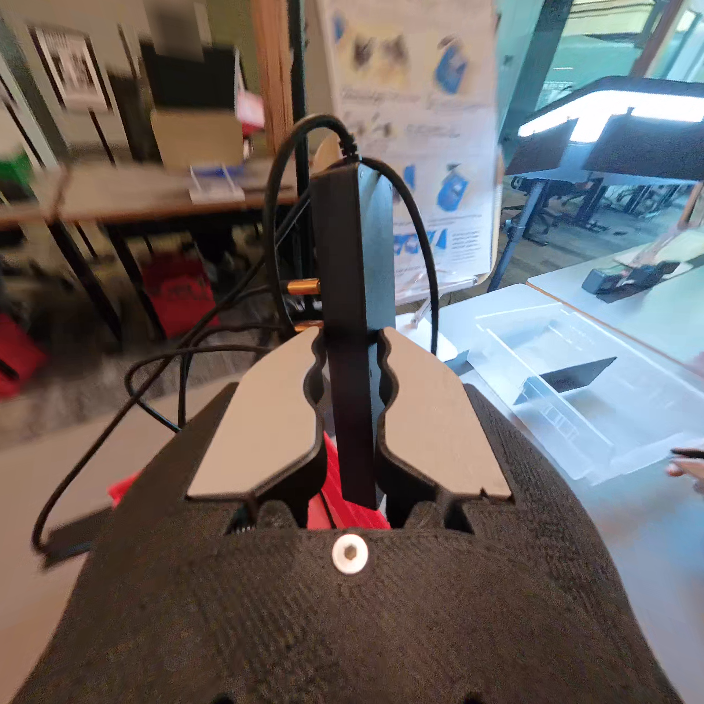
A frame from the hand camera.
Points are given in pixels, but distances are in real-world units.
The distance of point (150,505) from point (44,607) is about 42.9 centimetres.
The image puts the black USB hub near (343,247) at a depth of 12.3 centimetres.
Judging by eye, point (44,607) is 30.1 centimetres from the camera.
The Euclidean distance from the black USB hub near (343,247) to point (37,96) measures 577.2 centimetres.
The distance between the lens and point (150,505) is 6.0 centimetres.
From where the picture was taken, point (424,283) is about 49.4 centimetres away.
